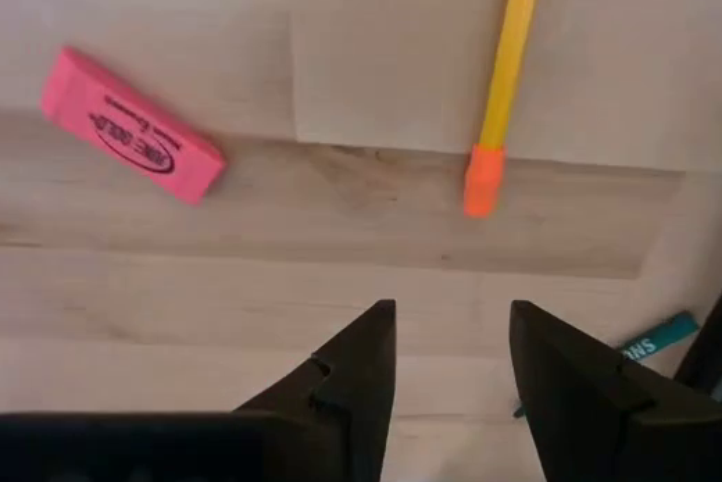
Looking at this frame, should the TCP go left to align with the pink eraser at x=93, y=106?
yes
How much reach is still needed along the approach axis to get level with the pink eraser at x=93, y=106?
approx. 1.3in
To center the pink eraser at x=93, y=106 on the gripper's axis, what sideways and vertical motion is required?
left by 4.0in / up by 1.9in
